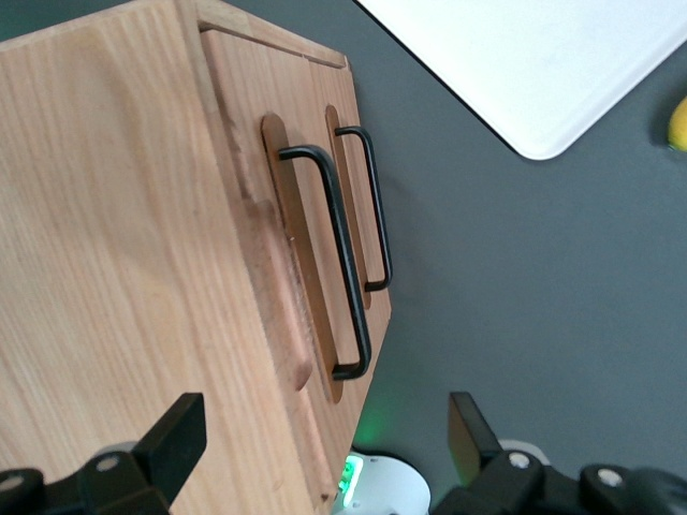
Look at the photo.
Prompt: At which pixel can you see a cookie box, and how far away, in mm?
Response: I can't find the cookie box in this picture.

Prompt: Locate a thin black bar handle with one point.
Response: 342,258

